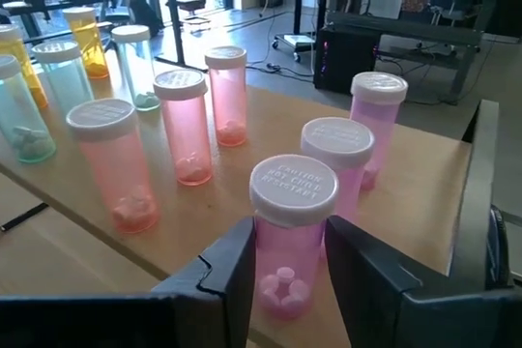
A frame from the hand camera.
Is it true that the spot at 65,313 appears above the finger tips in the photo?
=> no
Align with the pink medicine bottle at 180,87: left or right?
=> left
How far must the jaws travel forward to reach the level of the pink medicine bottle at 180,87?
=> ~2.3 inches
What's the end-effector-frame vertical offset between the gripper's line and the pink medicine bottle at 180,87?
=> 1.7 inches up
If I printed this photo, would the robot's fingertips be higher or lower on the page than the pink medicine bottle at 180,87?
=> lower
